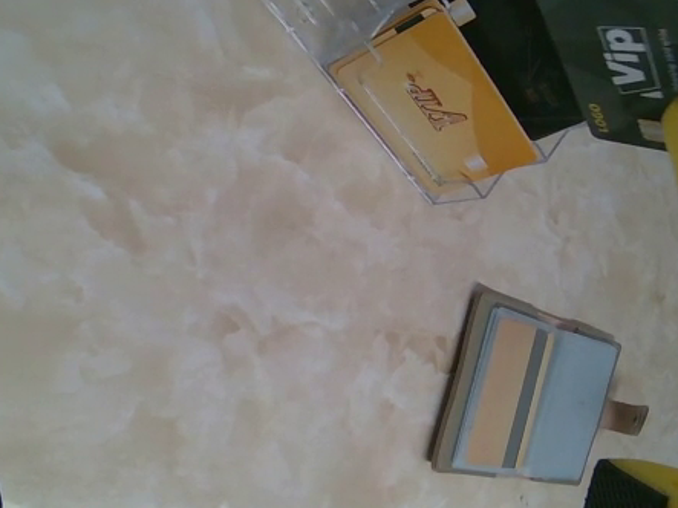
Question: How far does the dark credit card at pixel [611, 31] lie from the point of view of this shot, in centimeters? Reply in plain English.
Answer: In camera coordinates, the dark credit card at pixel [611, 31] has a depth of 21.3 centimetres.

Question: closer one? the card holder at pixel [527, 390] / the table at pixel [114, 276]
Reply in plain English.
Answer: Of the card holder at pixel [527, 390] and the table at pixel [114, 276], the camera is closer to the table.

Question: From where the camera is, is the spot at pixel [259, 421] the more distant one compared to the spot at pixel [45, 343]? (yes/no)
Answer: yes

